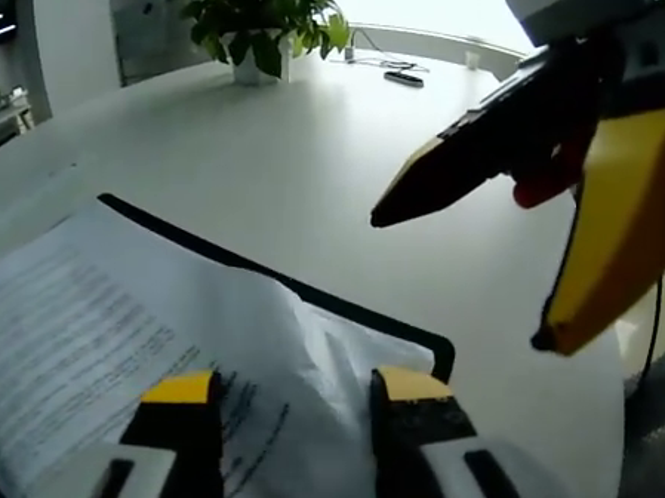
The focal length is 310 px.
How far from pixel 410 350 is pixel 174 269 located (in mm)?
138

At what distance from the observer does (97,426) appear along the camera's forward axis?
3.51 inches

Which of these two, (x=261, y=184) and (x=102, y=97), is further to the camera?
(x=102, y=97)

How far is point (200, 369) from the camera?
121 millimetres

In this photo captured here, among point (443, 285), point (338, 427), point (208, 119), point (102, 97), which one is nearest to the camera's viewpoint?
point (338, 427)

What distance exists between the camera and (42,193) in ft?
0.81

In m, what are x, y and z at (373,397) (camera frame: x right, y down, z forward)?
(0.016, 0.055, 0.106)

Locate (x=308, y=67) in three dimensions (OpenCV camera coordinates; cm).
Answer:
(-5.8, -53.8, 81.6)

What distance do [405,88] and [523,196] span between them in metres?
0.60

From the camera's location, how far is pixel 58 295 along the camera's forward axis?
5.47 inches

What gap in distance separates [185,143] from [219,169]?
0.11 metres

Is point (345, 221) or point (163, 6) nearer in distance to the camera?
point (345, 221)

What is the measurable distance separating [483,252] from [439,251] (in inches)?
1.42

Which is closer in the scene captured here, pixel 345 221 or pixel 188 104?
pixel 345 221

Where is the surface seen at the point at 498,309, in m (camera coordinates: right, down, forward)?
(0.101, 0.037, 0.168)

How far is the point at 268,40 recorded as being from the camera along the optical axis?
48.6 cm

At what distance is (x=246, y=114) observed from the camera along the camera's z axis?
42.3 cm

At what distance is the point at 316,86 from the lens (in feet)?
1.92

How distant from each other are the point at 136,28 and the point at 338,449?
3511mm

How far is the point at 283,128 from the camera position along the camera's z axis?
376 millimetres

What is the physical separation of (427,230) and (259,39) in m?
0.51

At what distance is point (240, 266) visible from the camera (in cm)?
18.5

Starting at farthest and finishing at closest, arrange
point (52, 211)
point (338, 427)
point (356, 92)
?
point (356, 92)
point (52, 211)
point (338, 427)
